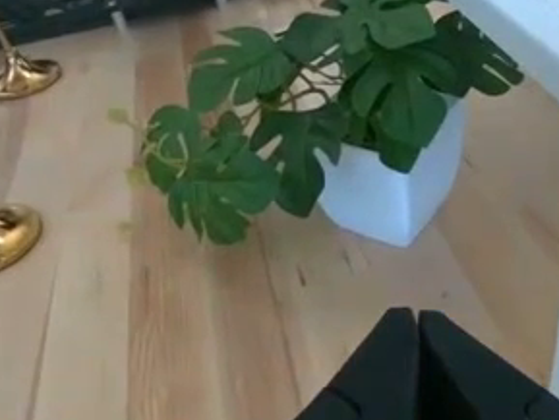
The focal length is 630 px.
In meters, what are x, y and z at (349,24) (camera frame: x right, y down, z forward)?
(0.030, -0.077, 0.262)

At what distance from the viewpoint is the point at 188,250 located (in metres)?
0.378

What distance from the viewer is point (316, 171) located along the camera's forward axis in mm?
284

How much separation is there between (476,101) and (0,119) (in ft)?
1.298

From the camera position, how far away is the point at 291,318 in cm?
32.0

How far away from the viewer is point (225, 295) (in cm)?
34.2

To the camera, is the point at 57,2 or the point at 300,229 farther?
the point at 57,2

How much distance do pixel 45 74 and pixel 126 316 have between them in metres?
0.349

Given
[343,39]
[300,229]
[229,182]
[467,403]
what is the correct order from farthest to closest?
[300,229]
[229,182]
[343,39]
[467,403]

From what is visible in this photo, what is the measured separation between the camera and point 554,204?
343 millimetres

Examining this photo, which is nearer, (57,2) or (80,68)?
(80,68)

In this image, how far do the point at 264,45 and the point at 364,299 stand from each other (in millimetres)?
136

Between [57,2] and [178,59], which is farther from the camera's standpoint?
[57,2]

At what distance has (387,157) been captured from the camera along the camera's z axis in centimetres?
27.0

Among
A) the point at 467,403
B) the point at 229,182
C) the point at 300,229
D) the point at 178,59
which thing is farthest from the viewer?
the point at 178,59

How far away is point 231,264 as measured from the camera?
0.361m

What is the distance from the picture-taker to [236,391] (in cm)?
29.1

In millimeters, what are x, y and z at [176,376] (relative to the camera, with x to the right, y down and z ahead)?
(-47, 79, 305)

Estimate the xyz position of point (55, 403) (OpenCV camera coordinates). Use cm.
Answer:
(-10.4, 9.1, 30.9)

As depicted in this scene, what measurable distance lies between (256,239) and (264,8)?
0.363 meters

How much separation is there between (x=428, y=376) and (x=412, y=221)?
0.251m

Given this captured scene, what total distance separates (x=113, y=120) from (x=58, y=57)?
0.171m

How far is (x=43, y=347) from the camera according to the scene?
340mm
